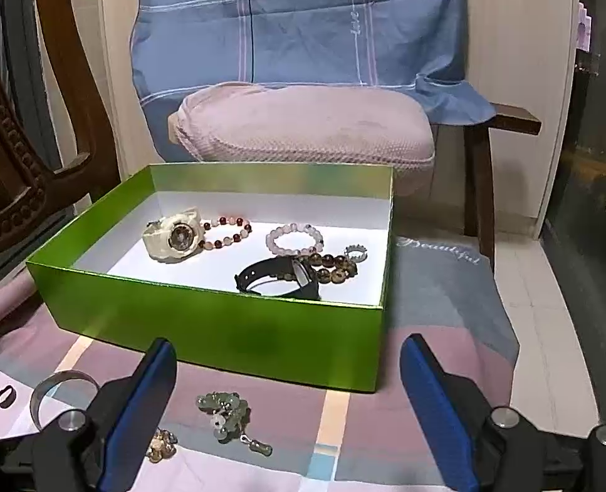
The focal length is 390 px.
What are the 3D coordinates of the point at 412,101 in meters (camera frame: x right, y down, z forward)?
(0.198, -0.260, 0.646)

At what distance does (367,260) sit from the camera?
352 mm

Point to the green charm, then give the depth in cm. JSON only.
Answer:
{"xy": [229, 414], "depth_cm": 21.3}

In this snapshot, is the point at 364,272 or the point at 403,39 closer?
the point at 364,272

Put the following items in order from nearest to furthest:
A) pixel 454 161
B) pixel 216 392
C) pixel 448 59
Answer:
pixel 216 392, pixel 448 59, pixel 454 161

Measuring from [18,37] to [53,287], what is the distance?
1246mm

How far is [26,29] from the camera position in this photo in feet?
2.998

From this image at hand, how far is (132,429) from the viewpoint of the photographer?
0.248ft

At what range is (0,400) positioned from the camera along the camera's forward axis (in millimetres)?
214

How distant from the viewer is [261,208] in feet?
1.347

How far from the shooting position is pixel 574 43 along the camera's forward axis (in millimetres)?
781

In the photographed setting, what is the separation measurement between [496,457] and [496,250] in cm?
119.7

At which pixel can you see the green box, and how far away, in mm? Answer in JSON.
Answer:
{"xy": [222, 325], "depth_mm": 225}

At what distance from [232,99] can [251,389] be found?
0.508m

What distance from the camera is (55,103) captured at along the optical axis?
1.099m

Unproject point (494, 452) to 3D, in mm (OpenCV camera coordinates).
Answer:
(40, 43, 65)

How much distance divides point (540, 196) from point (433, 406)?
1.237 m

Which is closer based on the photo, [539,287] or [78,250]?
[78,250]

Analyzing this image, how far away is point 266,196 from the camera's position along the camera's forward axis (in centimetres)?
40.2
